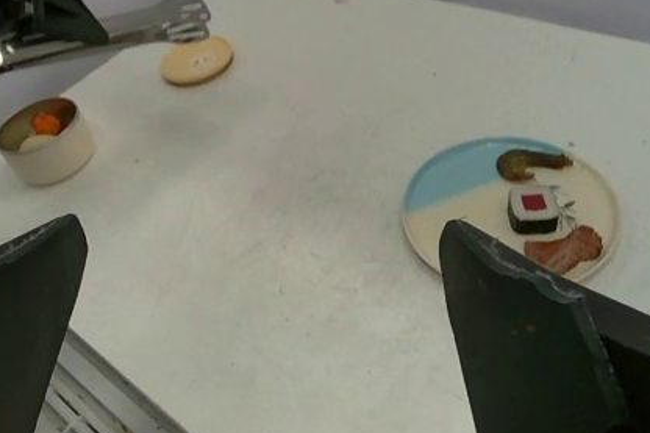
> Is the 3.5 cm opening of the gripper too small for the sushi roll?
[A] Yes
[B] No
A
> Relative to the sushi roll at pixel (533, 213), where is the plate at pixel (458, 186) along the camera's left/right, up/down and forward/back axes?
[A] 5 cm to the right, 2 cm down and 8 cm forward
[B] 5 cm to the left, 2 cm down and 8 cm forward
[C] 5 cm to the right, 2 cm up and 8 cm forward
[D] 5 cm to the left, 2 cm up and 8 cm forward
D
